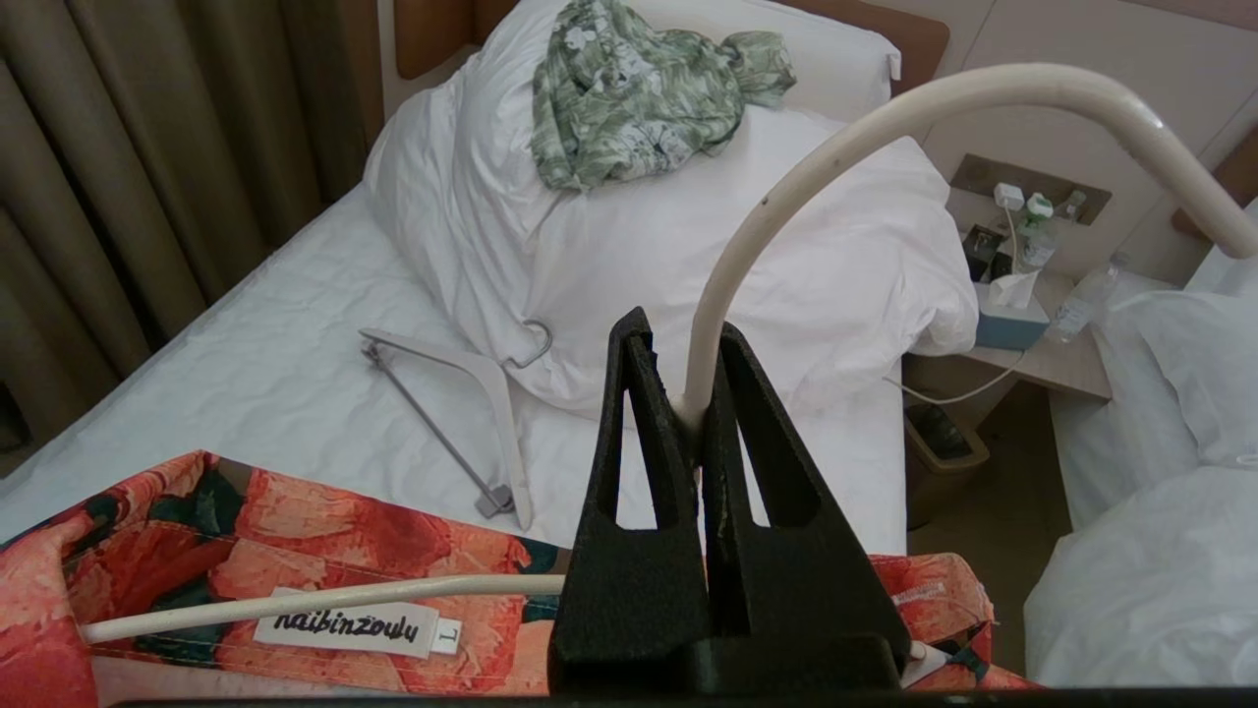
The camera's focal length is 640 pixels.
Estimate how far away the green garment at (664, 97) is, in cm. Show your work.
Physical size: about 38.8 cm
Edges: (535, 93), (781, 101)
Size in pixels = sqrt((781 - 535)^2 + (101 - 93)^2) = 246 px
Distance = focal length * physical size / size in pixels = 640 * 38.8 / 246 = 100.9 cm
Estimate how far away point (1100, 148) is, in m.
1.448
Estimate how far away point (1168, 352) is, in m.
1.253
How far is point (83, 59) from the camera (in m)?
1.259
